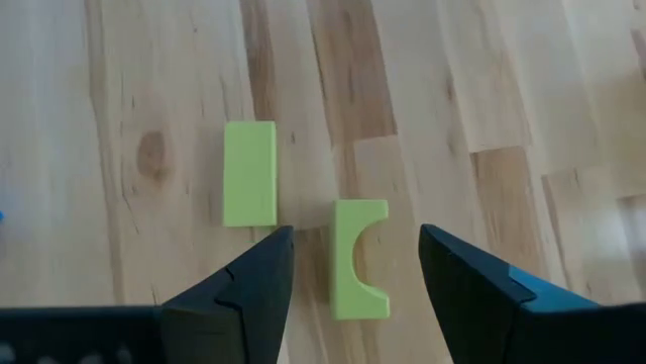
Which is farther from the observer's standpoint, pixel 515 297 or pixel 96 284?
pixel 96 284

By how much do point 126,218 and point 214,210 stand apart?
5.2 centimetres

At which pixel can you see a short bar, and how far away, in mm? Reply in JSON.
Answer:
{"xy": [248, 173], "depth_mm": 187}

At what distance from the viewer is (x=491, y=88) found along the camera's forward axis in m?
0.22

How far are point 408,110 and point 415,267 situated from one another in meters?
0.10

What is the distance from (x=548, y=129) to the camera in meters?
0.22

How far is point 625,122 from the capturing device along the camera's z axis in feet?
0.73

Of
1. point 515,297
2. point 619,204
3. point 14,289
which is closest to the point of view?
point 515,297

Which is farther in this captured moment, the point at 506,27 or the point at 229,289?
the point at 506,27

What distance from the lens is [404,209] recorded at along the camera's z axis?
20.6 centimetres

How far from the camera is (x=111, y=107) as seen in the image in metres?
0.20

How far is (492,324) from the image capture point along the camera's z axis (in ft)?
0.22

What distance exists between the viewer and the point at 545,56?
224 mm

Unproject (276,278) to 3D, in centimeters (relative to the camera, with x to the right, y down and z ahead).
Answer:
(-1.2, 2.3, 8.0)

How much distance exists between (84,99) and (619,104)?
353mm

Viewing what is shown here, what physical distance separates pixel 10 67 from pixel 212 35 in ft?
0.41

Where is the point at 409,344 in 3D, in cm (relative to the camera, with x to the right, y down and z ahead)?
(5.0, 9.8, 19.8)

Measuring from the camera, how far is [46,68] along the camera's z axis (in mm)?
202
